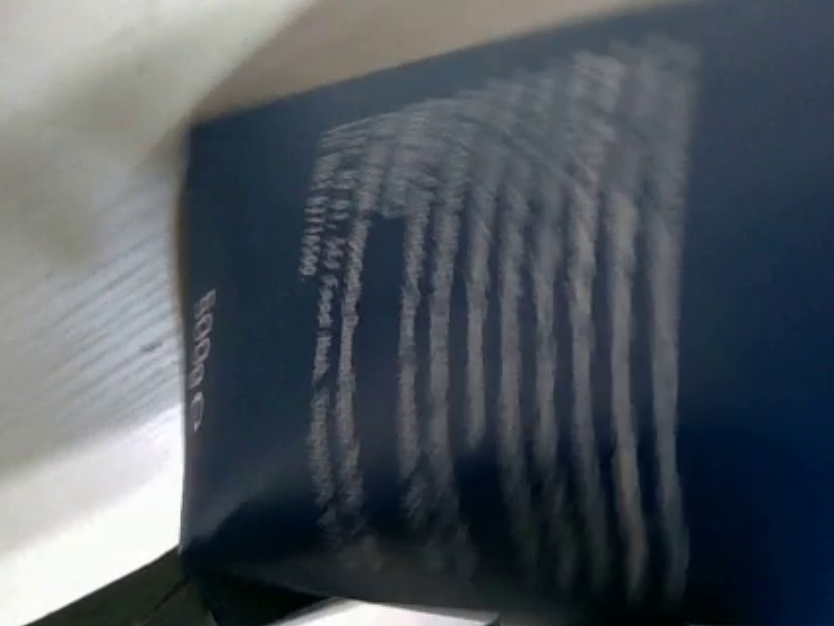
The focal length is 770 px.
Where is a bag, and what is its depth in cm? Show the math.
Position in the image: (603, 320)
Edge pixels: (616, 16), (616, 623)
Size in the image = 623 - 16 = 607 px
True size ~ 6.8 cm
Distance = focal length * true size / size in the image = 770 * 6.8 / 607 = 8.6 cm
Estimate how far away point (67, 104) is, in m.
0.098
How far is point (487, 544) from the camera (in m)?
0.086
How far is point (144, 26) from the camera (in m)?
0.095
